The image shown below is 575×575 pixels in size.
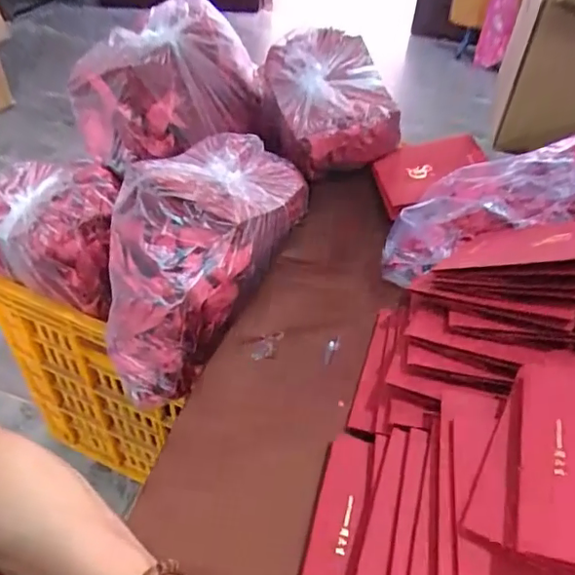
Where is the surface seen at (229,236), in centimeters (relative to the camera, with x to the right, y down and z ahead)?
(-5.7, -5.0, 53.9)

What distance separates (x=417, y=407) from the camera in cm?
42.8

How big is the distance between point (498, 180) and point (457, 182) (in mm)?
45

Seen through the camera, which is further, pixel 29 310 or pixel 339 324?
pixel 29 310

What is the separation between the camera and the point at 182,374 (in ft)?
1.948

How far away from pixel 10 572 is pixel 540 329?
0.395m

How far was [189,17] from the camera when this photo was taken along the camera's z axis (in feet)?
2.186

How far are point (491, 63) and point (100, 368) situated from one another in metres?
2.512

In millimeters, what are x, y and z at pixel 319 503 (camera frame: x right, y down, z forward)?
(24, 160, 407)

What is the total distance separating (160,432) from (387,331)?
0.432 meters

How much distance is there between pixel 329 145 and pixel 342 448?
39.6 cm

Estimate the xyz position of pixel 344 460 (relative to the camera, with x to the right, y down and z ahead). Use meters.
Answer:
(0.045, 0.136, 0.431)

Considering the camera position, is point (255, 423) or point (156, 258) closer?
point (255, 423)

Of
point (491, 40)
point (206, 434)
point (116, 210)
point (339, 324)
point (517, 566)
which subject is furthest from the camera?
point (491, 40)

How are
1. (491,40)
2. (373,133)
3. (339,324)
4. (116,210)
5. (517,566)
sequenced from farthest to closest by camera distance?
(491,40) → (373,133) → (116,210) → (339,324) → (517,566)

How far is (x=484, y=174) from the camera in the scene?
58.2cm

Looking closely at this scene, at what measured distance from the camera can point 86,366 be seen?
77.6 cm

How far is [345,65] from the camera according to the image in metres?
0.752

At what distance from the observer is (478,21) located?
2397 mm

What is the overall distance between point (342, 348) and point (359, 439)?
0.099m

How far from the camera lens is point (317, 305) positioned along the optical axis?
0.555 meters

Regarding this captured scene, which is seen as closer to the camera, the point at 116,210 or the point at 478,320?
the point at 478,320

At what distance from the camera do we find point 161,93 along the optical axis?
68.0 centimetres
